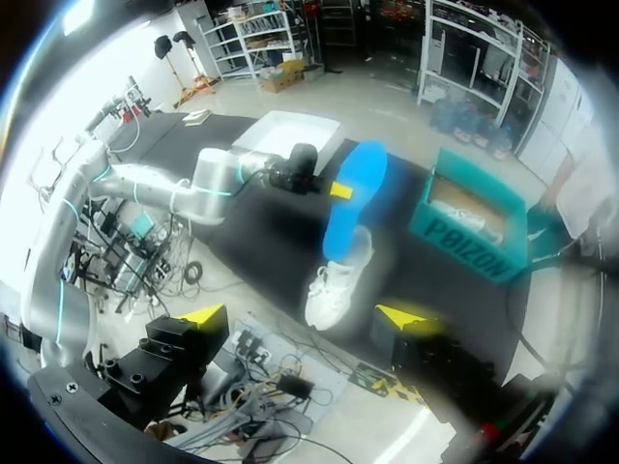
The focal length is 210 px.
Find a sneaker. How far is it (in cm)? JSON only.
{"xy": [334, 284], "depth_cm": 45.6}
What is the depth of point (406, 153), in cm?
174.7
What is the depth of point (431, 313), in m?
0.467
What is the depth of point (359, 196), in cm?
37.3
